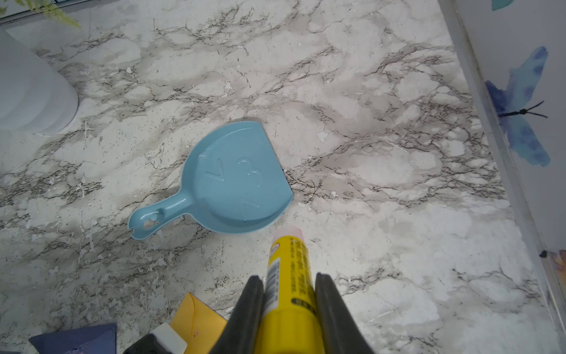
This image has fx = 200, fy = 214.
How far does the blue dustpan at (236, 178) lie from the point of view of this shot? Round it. approx. 11 inches
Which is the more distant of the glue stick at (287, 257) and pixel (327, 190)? pixel (327, 190)
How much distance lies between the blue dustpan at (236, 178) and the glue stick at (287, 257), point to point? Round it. approx. 8 inches
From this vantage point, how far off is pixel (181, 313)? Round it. approx. 10 inches
